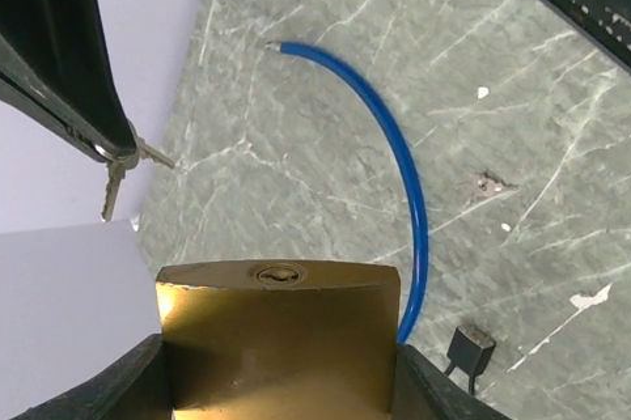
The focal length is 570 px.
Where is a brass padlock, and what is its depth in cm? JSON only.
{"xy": [279, 346], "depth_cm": 12.5}
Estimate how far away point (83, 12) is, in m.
0.232
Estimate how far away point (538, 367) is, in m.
0.443
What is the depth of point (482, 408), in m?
0.099
